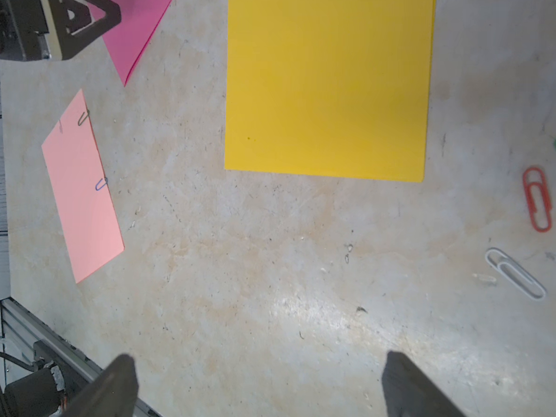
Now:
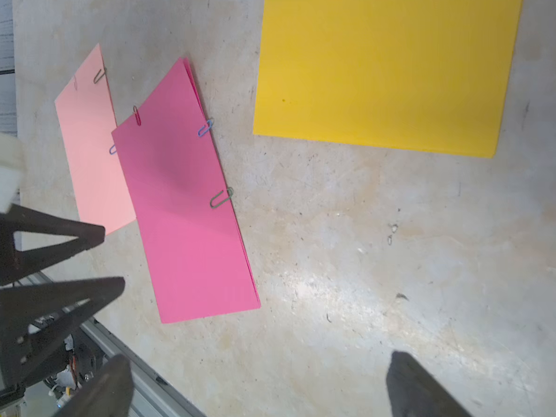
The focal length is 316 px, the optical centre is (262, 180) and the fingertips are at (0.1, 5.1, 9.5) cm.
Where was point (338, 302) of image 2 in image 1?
[309, 319]
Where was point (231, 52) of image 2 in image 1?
[201, 96]
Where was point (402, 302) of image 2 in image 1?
[362, 314]
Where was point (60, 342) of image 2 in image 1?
[51, 383]
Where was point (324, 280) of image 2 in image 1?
[295, 299]
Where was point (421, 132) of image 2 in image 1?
[364, 162]
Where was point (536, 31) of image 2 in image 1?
[444, 76]
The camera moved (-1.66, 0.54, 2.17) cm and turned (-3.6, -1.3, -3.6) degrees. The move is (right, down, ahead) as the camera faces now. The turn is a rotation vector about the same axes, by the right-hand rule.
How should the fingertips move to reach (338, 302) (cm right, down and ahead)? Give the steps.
Match in image 1: (309, 319)
Lens distortion: small
Without the rotation = (309, 319) rotated by (3.6, 1.3, 3.6) degrees = (307, 299)
Shift in x = 307 - 338 = -31 px
Pixels from centre = 307 - 262 = 45 px
Depth = (focal length × move right - pixels from centre × move ahead) / shift = (316 × (-1.66) - 45 × 2.17) / (-31) = (-524.56 - 97.65) / (-31) = -622.21 / (-31) = 20.1 cm
Right of the camera ≈ 4.9 cm
Down from the camera ≈ 7.3 cm
From the fingertips = (right, down, depth) - fingertips = (4.9, 7.3, 20.1) - (0.1, 5.1, 9.5) = (4.8, 2.2, 10.6) cm
Between the fingers? no
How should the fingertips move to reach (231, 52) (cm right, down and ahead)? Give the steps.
Match in image 1: (201, 96)
Lens distortion: small, but non-square pixels can throw off triangulation
Estimated depth ≈ 24.4 cm
Right of the camera ≈ -2.4 cm
Down from the camera ≈ -9.2 cm
From the fingertips = (right, down, depth) - fingertips = (-2.4, -9.2, 24.4) - (0.1, 5.1, 9.5) = (-2.5, -14.3, 14.9) cm
Between the fingers? no
